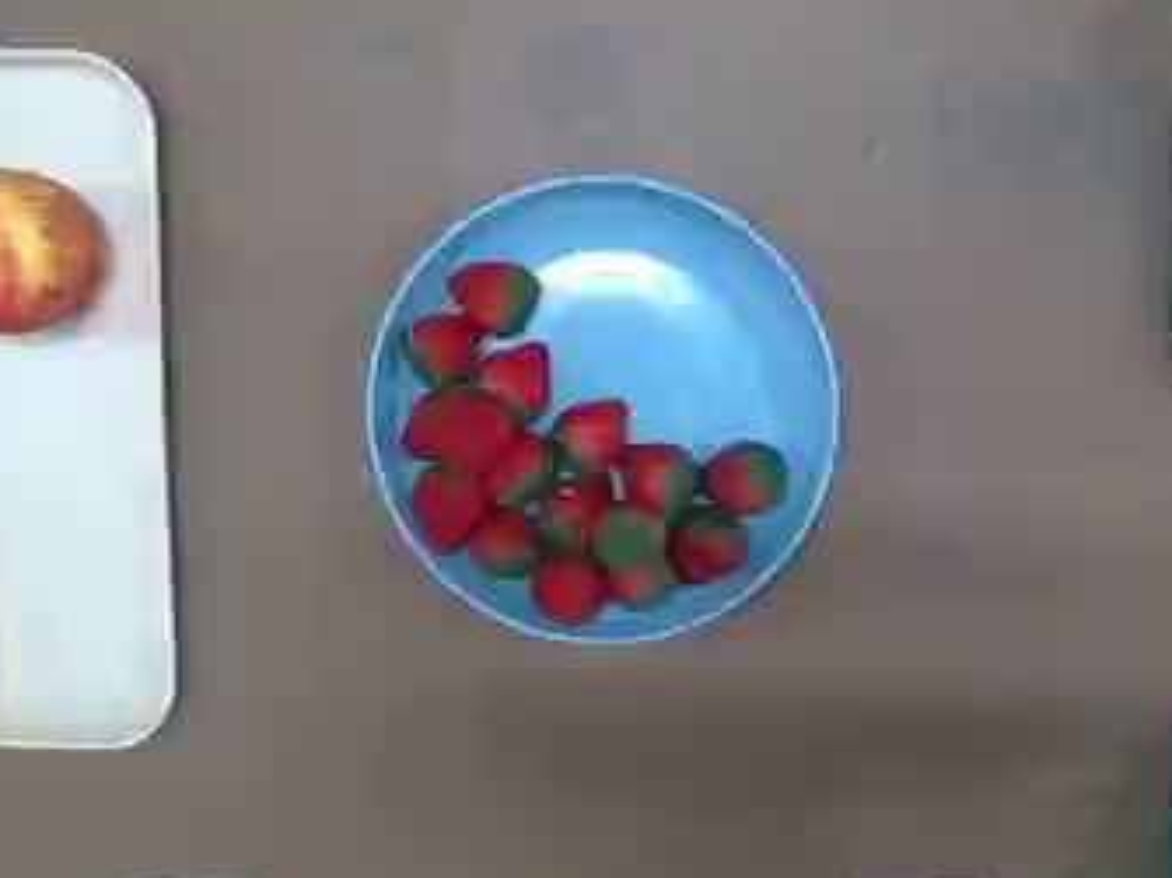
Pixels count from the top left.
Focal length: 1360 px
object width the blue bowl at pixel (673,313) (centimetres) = 19.8
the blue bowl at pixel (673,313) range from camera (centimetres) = 57.9
